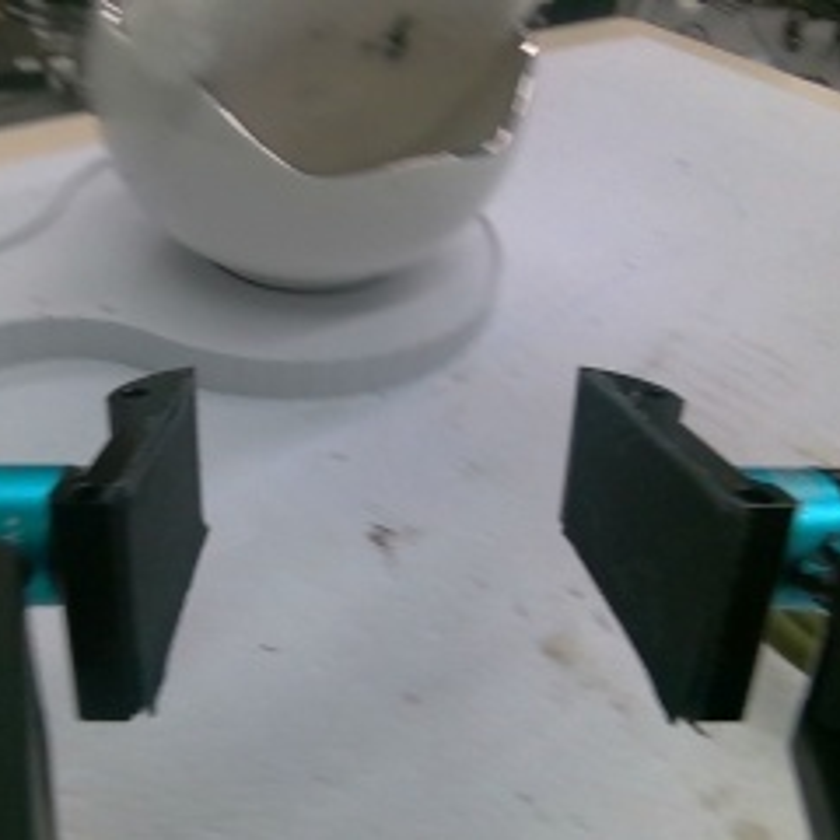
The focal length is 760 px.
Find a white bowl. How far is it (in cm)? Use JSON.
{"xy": [337, 204], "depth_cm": 20.5}
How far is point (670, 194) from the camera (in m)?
0.375
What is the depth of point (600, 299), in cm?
29.8
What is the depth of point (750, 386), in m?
0.267
